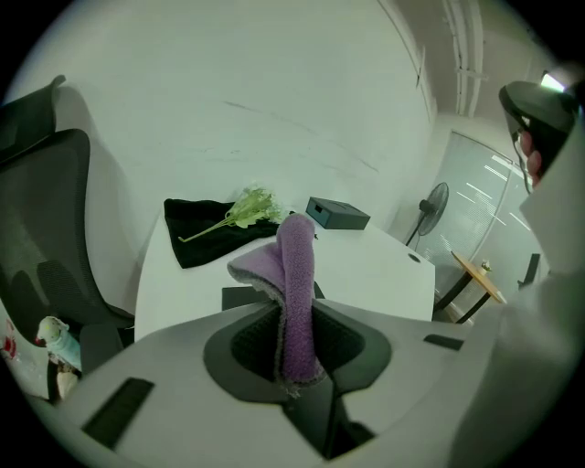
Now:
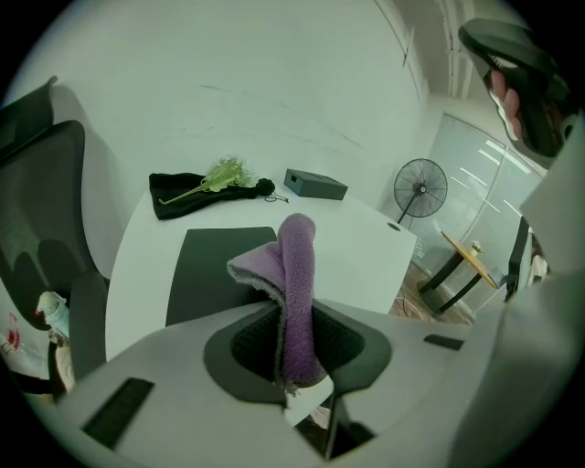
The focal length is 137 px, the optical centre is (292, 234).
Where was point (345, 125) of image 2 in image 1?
[364, 150]
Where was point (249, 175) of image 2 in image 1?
[279, 210]
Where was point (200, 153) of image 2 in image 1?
[222, 178]
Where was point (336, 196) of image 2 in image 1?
[359, 226]
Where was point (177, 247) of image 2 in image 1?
[214, 311]
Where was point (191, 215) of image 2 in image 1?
[219, 260]
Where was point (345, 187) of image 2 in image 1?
[368, 217]
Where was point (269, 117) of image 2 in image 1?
[295, 142]
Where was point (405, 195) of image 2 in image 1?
[414, 214]
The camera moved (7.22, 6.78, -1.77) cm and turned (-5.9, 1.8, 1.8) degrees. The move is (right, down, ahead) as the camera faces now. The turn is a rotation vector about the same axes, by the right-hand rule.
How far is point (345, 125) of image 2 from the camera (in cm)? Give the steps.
In image 1: (364, 150)
Lens distortion: too large to triangulate
Estimated depth ≈ 64.0 cm
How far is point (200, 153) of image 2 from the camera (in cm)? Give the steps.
In image 1: (222, 178)
Lens distortion: too large to triangulate
Estimated depth ≈ 36.0 cm
